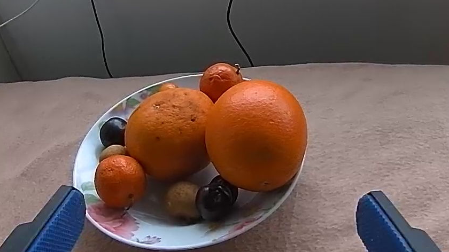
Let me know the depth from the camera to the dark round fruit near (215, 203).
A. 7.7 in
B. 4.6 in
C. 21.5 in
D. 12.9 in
A
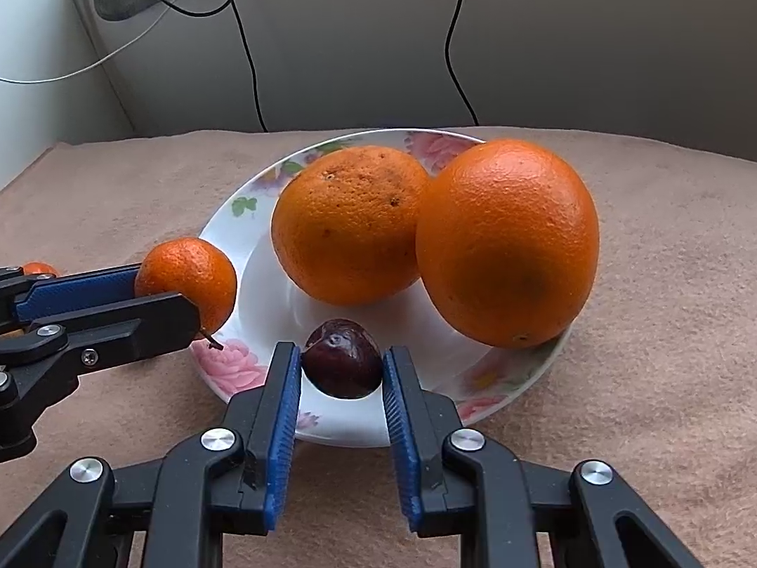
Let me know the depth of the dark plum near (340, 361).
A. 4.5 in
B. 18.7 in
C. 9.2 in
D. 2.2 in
A
